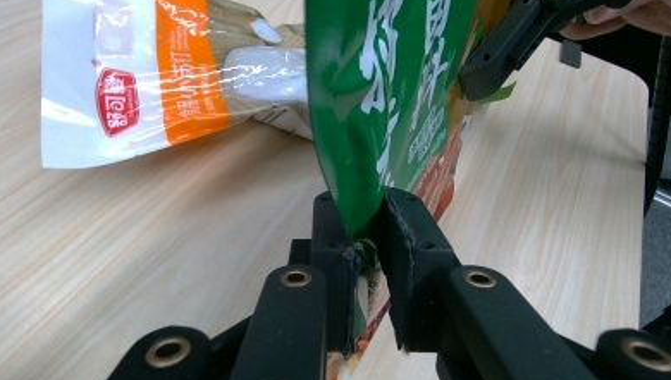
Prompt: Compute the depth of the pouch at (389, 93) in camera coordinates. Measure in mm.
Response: 80

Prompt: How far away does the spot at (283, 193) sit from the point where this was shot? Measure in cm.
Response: 24.9

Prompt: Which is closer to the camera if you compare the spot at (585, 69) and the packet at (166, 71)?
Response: packet at (166, 71)

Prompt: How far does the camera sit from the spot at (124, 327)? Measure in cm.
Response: 18.8

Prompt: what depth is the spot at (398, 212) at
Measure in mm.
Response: 90

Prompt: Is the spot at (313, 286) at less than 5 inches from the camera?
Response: yes

